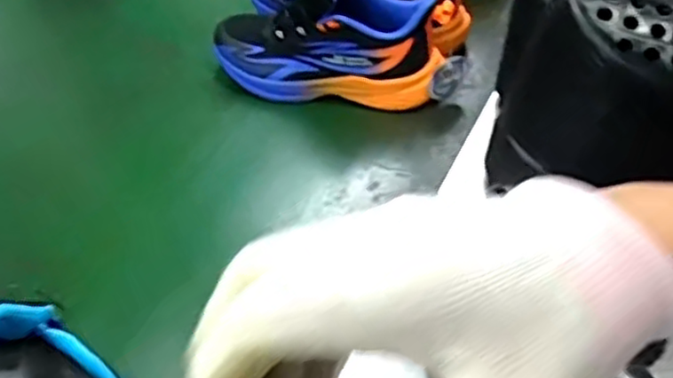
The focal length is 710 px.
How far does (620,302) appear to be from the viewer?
0.627 feet

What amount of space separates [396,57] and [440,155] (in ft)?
0.34

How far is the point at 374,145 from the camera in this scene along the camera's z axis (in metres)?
0.71

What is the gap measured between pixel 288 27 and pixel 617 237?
1.794 feet

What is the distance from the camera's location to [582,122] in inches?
20.16

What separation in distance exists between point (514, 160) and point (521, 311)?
0.41 metres

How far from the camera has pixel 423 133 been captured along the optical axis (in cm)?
71.6

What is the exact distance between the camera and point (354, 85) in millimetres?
697

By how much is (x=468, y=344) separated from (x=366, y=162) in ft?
1.66

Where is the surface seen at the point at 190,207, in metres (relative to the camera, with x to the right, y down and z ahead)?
(-0.142, 0.017, 0.685)

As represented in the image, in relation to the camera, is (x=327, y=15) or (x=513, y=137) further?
(x=327, y=15)

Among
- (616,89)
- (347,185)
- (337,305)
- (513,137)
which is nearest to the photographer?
(337,305)

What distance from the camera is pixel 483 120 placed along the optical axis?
2.234ft

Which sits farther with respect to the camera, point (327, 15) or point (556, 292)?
point (327, 15)

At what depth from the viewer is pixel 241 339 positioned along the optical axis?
18.7 cm

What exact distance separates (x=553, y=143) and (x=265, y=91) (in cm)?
31.0

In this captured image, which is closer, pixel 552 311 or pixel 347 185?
pixel 552 311

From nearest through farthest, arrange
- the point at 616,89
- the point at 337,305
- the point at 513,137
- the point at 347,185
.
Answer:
the point at 337,305, the point at 616,89, the point at 513,137, the point at 347,185

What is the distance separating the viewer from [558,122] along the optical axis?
52.9 cm

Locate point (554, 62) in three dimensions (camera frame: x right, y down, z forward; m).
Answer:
(0.157, -0.091, 0.509)

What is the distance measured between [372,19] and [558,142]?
254 millimetres

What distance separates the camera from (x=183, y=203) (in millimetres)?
692

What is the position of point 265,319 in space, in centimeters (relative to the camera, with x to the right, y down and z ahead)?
(-1.9, 3.4, 18.7)
